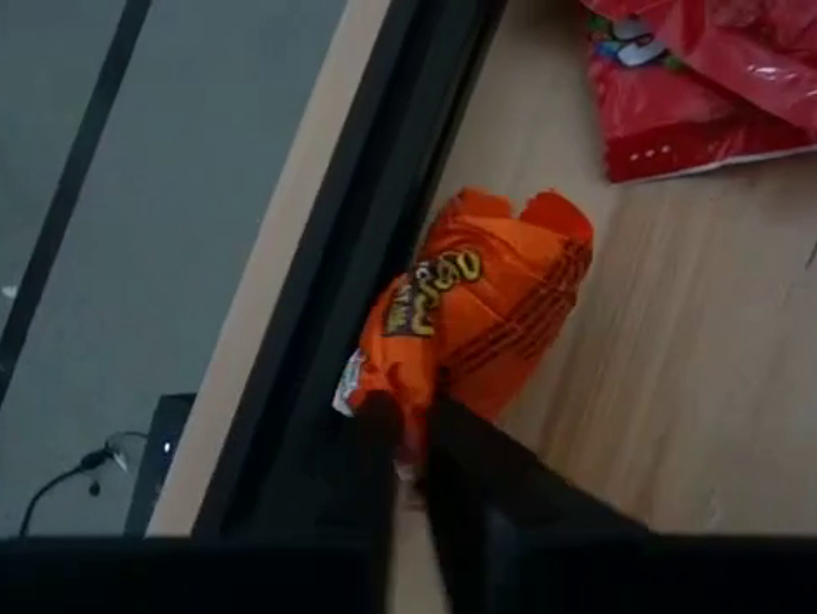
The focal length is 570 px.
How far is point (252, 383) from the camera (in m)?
0.118
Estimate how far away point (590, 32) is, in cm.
12.0
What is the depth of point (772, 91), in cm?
10.1
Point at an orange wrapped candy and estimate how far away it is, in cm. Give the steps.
Position in the image: (491, 296)
Endpoints: (402, 274), (534, 367)
Size in the image = sqrt((534 - 402)^2 + (367 - 274)^2) = 161 px
Actual size: about 3.1 cm
Distance from the camera = focal length * actual size / size in the image = 570 * 3.1 / 161 = 11.0 cm
